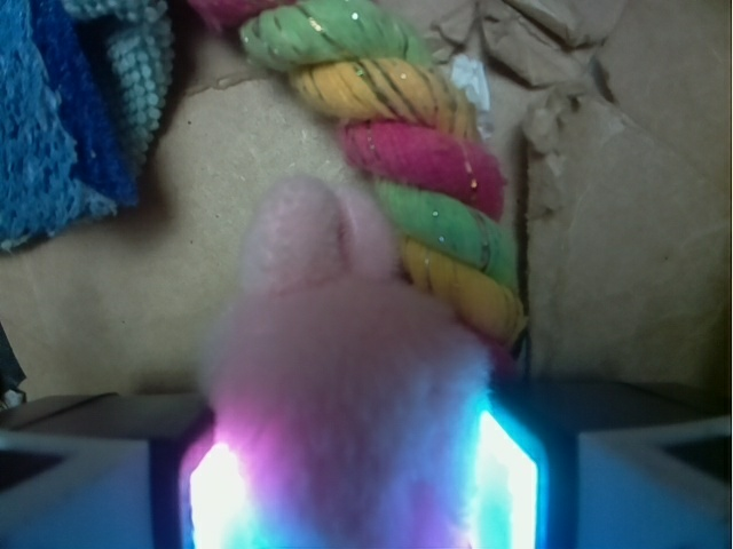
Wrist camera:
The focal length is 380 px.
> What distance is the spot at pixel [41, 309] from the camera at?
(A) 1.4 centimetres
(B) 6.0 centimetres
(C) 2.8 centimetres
B
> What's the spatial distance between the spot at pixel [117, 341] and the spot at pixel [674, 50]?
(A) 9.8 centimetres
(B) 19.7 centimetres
A
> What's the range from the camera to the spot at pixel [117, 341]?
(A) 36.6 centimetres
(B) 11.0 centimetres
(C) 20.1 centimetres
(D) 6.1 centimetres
D
